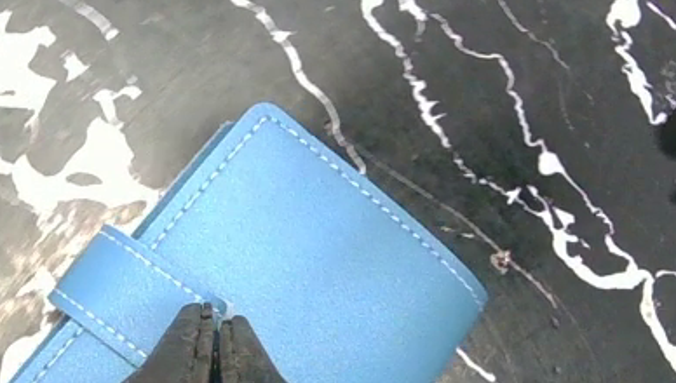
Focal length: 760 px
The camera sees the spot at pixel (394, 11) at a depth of 21.6 cm.
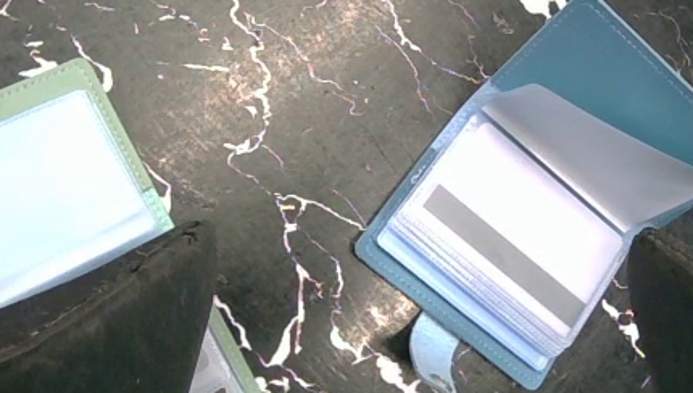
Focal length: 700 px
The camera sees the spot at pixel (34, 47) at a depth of 28.5 cm.
